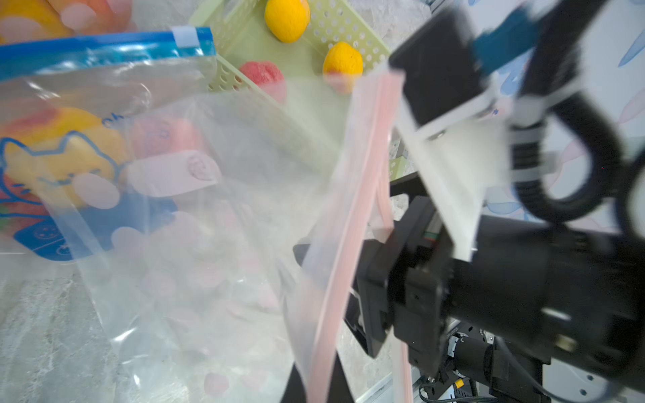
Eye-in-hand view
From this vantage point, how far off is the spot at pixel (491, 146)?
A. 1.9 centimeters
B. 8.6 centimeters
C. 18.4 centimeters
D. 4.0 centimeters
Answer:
B
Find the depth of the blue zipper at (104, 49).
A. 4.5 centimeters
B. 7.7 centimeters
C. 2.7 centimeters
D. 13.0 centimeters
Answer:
D
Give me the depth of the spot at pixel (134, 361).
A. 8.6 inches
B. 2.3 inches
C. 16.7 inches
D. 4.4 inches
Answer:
A
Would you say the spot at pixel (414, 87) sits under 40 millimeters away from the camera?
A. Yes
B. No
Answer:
B
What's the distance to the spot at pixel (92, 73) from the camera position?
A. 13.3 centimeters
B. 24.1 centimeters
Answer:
A
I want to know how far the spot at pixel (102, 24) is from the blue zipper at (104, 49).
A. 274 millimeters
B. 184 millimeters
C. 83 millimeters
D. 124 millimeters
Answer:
D
